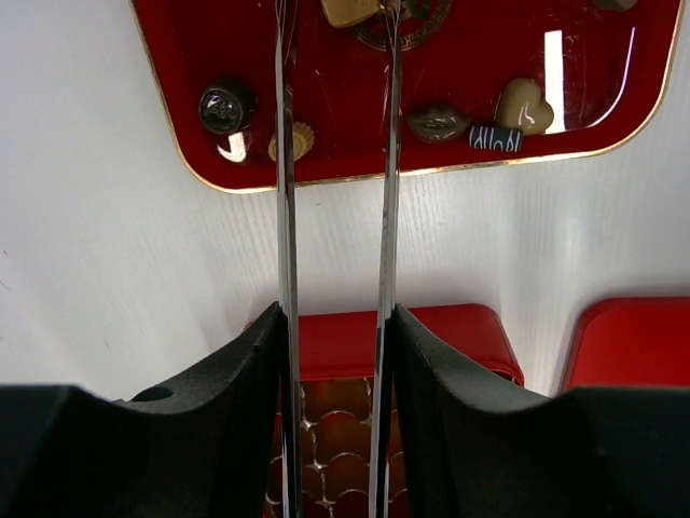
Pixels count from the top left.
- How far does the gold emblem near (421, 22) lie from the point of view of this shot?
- I'd estimate 20.1 centimetres.
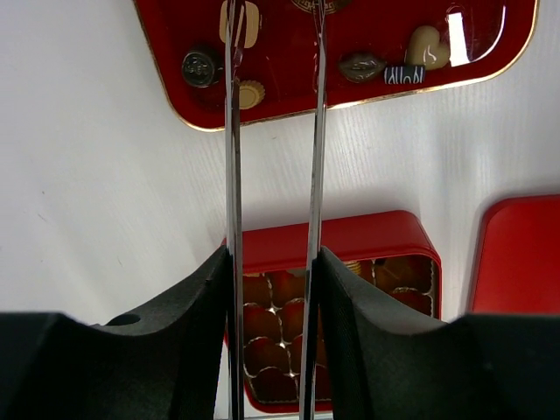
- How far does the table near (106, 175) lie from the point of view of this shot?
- I'd estimate 29.7 centimetres.
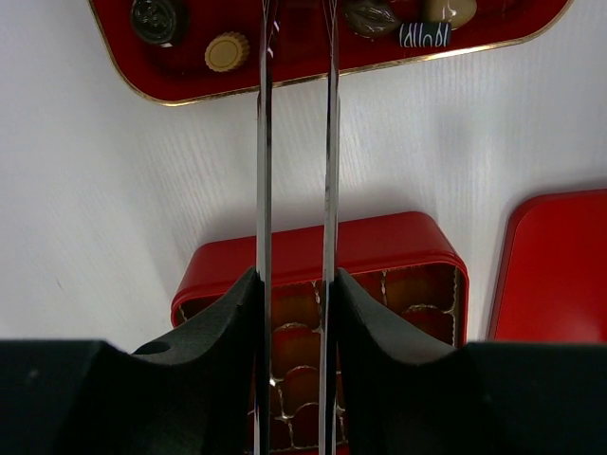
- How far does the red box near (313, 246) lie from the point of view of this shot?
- I'd estimate 23.9 centimetres.
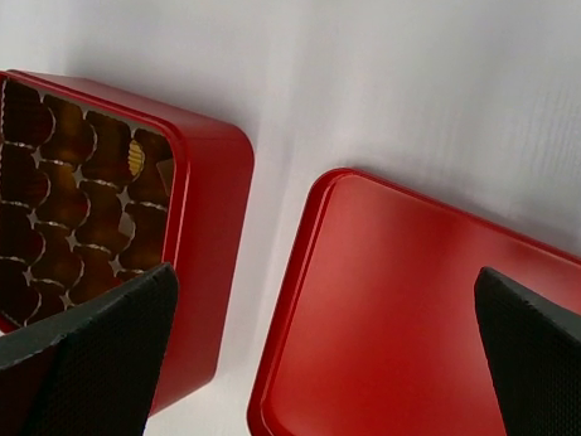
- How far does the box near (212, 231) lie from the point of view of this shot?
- I'd estimate 28.5 centimetres.
